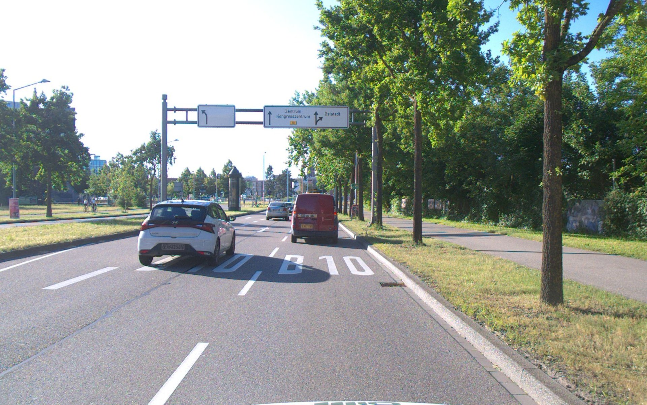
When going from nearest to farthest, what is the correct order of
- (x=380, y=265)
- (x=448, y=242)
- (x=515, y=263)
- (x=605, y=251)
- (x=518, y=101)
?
1. (x=515, y=263)
2. (x=380, y=265)
3. (x=605, y=251)
4. (x=448, y=242)
5. (x=518, y=101)

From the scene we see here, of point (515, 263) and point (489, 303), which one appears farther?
point (515, 263)

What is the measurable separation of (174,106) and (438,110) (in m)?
20.3

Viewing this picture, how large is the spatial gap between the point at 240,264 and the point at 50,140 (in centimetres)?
3894

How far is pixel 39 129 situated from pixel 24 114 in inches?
96.2

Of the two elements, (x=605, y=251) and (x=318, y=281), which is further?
(x=605, y=251)

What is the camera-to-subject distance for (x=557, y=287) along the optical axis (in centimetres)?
879

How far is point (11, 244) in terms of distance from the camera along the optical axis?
1371 cm

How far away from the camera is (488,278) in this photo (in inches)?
387

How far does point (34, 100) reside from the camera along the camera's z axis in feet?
153

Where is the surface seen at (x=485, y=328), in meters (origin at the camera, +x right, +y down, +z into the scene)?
(1.75, 1.38, 6.11)

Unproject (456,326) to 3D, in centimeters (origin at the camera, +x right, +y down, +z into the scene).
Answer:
(160, 151, 679)

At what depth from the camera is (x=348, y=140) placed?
33.9 metres

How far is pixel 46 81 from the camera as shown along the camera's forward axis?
41.5 meters

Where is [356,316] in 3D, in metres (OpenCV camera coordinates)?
(0.36, 1.48, 7.25)

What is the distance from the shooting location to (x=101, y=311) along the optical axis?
7.23 meters

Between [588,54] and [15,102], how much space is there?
44.3m

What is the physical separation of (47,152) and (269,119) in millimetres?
27962

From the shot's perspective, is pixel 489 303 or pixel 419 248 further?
pixel 419 248

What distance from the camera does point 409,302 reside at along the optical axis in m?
8.33

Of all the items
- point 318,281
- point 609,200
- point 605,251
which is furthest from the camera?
point 609,200

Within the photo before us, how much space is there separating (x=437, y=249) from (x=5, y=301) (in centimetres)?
1106

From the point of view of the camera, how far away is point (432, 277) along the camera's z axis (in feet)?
32.0
